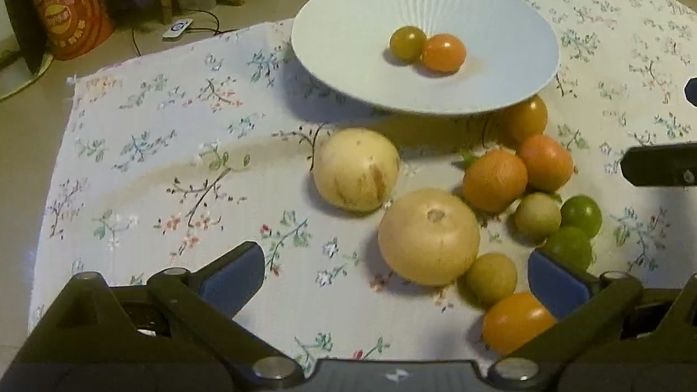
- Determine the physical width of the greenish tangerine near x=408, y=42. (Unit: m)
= 0.028
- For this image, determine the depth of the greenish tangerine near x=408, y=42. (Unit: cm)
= 32.0
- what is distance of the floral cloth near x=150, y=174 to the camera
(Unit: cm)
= 24.5
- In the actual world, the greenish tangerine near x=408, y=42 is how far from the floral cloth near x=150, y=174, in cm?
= 21.8
